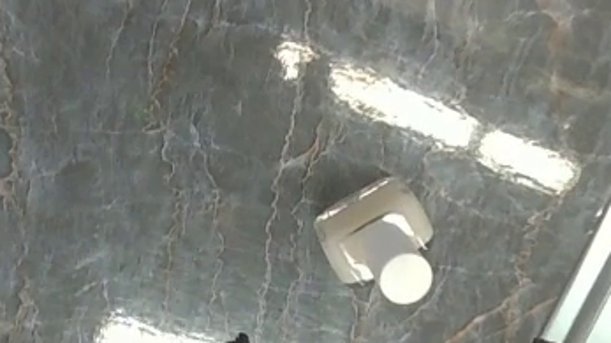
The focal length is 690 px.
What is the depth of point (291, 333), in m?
0.27
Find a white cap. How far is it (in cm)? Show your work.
Location: (405, 278)
Edges: (377, 278), (432, 278)
Apparent span = 432 - 377 = 55 px
True span ≈ 1.6 cm
Depth = focal length × true span / apparent span = 690 × 1.6 / 55 = 20.1 cm
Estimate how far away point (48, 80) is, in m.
0.22
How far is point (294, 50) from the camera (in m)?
0.23
